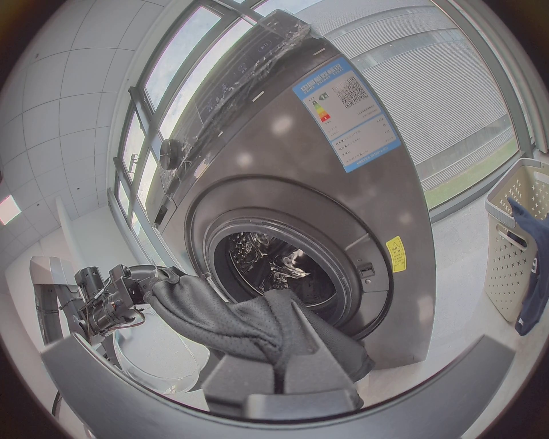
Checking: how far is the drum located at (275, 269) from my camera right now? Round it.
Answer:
0.66 meters
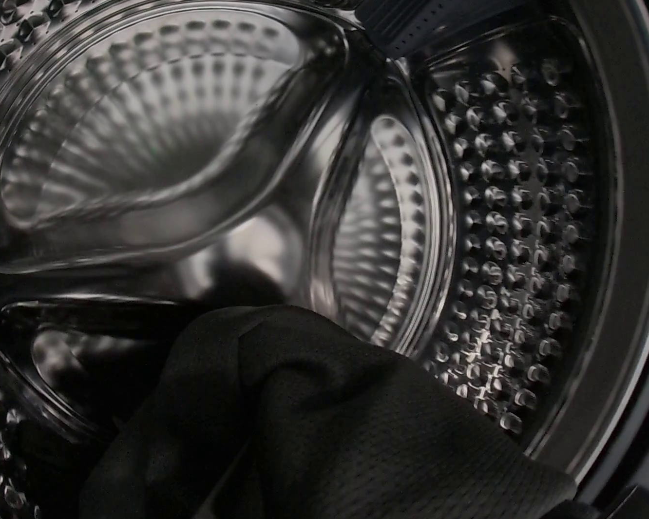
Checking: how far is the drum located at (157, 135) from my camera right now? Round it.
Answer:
0.15 meters
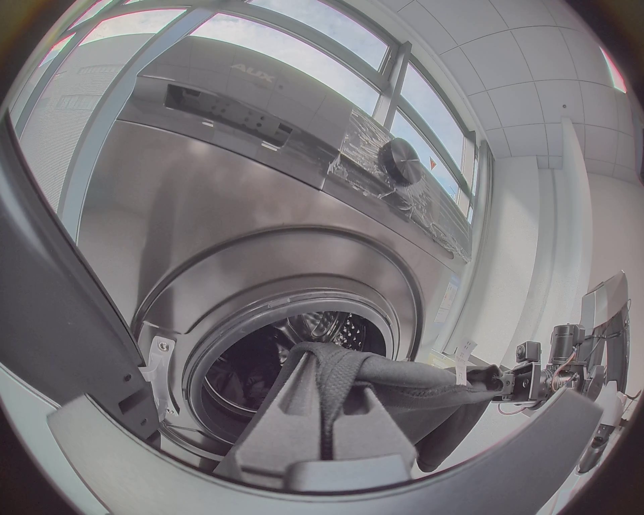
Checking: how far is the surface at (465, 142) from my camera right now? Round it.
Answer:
1.66 meters
